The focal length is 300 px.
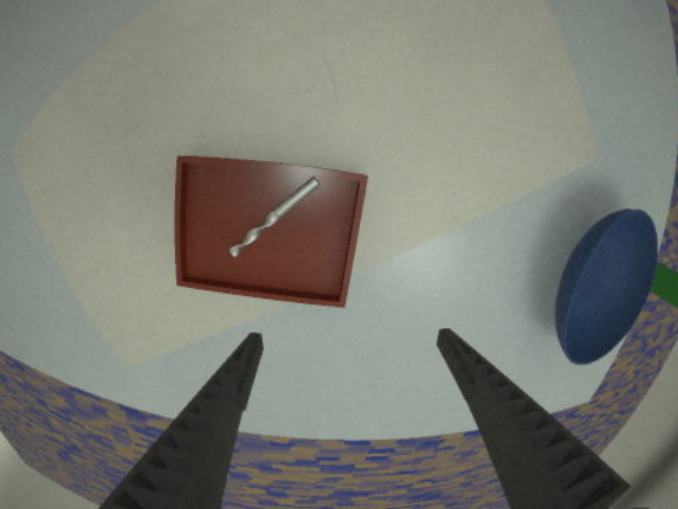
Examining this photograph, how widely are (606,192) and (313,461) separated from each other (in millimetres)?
2015

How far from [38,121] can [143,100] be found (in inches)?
5.28

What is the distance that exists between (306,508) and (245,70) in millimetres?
2864

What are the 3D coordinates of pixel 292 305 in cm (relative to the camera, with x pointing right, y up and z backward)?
(-3.6, -4.0, -22.9)

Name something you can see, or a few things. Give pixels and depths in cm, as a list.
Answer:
- tray (284, 246): 20.8 cm
- bowl (606, 284): 24.8 cm

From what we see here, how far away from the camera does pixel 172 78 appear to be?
16.3 centimetres

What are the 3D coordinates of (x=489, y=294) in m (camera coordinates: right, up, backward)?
(0.134, -0.035, -0.240)

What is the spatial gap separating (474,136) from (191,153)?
205 millimetres

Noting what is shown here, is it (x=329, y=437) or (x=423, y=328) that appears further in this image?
(x=329, y=437)

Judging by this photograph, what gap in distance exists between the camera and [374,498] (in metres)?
1.87

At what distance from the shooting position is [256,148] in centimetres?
18.7

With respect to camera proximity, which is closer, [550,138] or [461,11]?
[461,11]

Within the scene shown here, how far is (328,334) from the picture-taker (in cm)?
24.0

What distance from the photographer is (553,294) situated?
0.25 m

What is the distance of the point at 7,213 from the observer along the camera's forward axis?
175 mm

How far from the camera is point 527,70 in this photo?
0.18 metres

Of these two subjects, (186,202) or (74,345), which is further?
(74,345)

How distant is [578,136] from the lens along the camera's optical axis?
19.5cm
